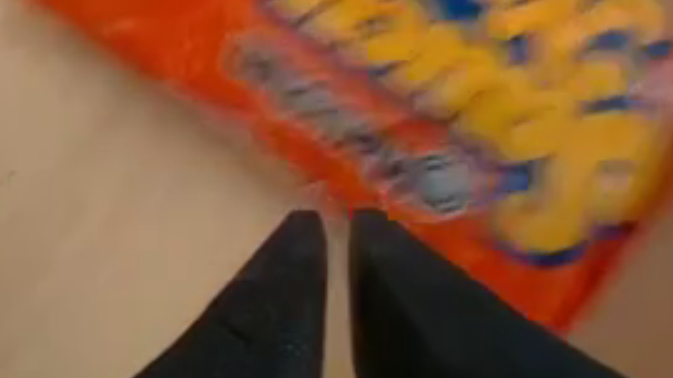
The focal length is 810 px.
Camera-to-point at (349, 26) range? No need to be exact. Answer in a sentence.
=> From the lens, the point at (349, 26) is about 0.15 m away.
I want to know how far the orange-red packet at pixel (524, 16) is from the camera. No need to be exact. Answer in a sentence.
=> Along the camera's viewing axis, the orange-red packet at pixel (524, 16) is 0.15 m out.
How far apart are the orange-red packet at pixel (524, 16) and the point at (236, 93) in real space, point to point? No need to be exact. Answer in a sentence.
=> The distance separating the orange-red packet at pixel (524, 16) and the point at (236, 93) is roughly 0.06 m.
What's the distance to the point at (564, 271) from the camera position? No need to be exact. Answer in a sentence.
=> From the viewpoint of this photo, the point at (564, 271) is 0.15 m away.
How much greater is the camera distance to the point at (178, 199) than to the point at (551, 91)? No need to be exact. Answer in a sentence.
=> The additional distance from the camera to the point at (178, 199), beyond the point at (551, 91), is 0.02 m.
